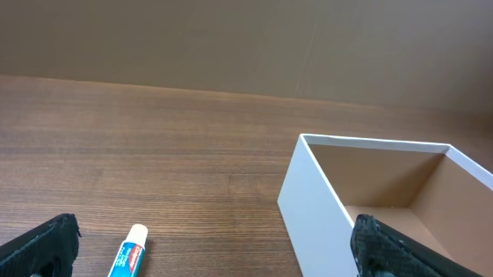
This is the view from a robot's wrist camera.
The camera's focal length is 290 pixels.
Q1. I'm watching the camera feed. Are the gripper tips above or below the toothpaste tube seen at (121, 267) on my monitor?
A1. above

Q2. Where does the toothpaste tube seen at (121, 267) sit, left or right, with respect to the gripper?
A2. left

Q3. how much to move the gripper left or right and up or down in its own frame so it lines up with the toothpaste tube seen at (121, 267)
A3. left by 7.9 cm / down by 13.7 cm

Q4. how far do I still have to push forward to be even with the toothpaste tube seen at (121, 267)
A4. 9.0 cm

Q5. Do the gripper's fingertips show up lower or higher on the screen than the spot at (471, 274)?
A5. higher

